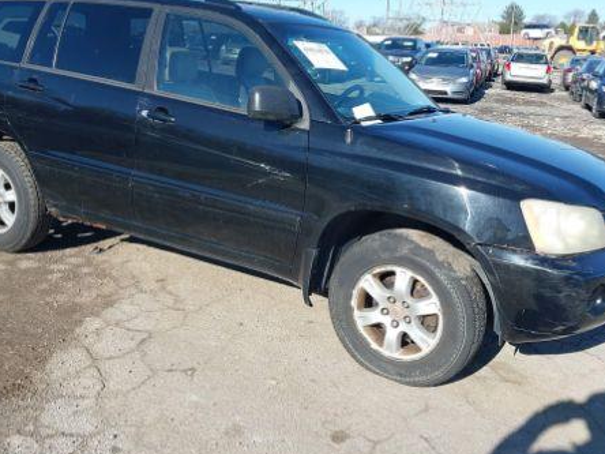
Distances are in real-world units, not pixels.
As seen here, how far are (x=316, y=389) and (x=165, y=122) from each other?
1.78 meters

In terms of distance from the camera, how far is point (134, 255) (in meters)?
4.94

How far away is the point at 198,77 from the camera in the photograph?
12.8 ft

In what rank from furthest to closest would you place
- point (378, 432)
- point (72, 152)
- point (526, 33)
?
point (526, 33)
point (72, 152)
point (378, 432)

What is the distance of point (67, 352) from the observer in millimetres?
3528

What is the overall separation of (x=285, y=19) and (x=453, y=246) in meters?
1.81

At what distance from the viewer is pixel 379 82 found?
170 inches

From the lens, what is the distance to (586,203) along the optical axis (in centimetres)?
326

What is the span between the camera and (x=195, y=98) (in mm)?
3844

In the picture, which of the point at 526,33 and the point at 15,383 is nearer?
the point at 15,383

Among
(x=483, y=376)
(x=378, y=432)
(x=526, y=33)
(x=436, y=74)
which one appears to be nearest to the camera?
(x=378, y=432)

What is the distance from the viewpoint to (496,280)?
3.17m

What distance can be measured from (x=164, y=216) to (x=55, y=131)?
1001 millimetres

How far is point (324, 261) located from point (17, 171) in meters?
2.36

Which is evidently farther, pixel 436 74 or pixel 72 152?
pixel 436 74

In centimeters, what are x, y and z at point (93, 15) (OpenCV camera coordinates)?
(-140, -141, 430)

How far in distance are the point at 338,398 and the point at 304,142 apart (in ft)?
4.37

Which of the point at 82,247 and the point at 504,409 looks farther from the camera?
the point at 82,247

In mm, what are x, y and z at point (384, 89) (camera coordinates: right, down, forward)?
(533, -893, 4266)

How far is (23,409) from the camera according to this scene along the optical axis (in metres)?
3.00

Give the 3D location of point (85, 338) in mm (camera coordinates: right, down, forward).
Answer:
(-1226, 630, 3677)

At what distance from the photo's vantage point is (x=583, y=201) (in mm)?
3262

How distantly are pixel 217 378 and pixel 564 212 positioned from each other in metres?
1.89
